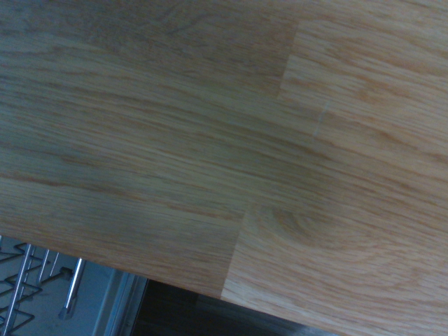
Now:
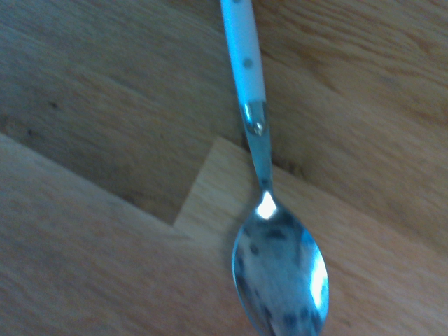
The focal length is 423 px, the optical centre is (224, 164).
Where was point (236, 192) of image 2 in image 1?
out of view
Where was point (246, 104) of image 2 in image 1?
out of view
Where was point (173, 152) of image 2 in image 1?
out of view
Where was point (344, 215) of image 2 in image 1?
out of view
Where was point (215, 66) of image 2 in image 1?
out of view
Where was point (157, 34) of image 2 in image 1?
out of view
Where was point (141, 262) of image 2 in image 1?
out of view
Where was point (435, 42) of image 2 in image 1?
out of view
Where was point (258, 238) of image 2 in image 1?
out of view
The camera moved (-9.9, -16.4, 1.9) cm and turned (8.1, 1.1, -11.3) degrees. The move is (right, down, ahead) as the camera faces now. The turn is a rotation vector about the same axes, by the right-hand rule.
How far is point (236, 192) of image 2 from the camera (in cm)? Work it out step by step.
In image 1: out of view, so can't triangulate
Depth by eye: about 21.7 cm
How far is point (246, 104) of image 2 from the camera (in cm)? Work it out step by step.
In image 1: out of view, so can't triangulate
Depth by eye: about 21.3 cm
